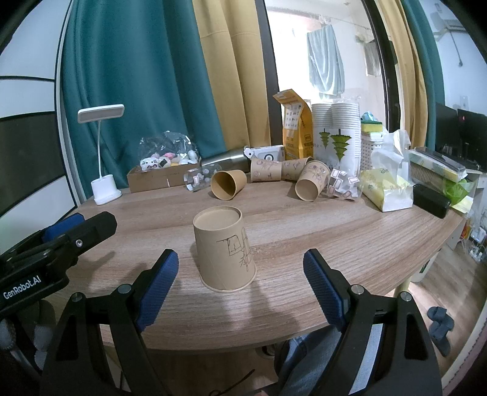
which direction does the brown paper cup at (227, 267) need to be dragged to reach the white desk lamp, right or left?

left

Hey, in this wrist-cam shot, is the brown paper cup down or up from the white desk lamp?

down

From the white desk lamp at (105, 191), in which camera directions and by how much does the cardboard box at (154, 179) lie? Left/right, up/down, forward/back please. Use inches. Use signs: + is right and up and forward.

+7.2, +1.5, +1.7

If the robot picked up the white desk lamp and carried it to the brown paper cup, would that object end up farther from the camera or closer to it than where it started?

closer

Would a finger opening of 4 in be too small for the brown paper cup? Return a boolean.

False

